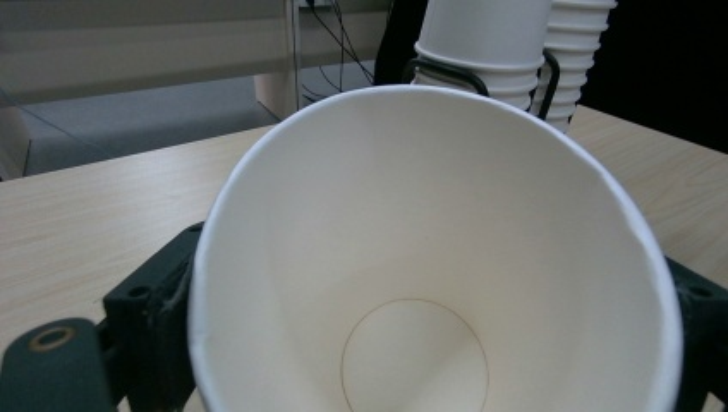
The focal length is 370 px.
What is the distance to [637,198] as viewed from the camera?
1.182ft

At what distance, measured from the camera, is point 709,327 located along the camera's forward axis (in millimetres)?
60

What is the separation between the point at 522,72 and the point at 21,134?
2.250 metres

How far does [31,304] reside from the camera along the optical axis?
0.229 meters

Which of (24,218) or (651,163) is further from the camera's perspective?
(651,163)

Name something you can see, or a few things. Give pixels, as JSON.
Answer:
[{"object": "cup", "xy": [430, 258]}]

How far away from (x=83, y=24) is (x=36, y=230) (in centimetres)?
139.1

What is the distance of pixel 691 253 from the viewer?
0.298 metres

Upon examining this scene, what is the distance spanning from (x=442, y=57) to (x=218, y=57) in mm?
1581

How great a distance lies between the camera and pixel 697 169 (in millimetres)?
415

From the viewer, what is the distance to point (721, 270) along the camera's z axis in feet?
0.928

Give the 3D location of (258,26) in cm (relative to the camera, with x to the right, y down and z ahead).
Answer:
(-44.7, -76.5, 157.5)

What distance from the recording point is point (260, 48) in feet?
5.359

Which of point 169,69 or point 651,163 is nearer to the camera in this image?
point 651,163

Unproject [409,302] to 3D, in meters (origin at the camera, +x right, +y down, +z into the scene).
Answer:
(0.018, 0.038, 0.147)

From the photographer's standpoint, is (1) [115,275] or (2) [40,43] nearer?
(1) [115,275]

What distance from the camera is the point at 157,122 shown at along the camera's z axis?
1.969m

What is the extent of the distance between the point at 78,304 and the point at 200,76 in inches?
61.64
